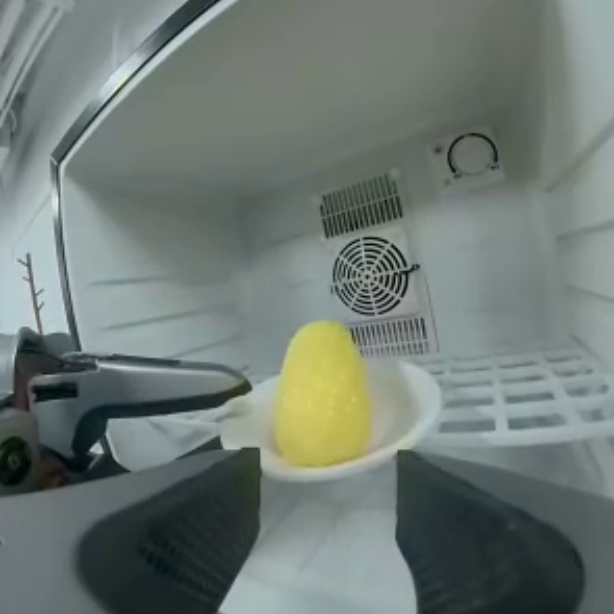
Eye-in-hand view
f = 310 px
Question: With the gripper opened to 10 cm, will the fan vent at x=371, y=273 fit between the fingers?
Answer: yes

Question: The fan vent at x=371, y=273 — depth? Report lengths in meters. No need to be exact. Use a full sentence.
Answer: From where the picture was taken, the fan vent at x=371, y=273 is about 0.32 m away.

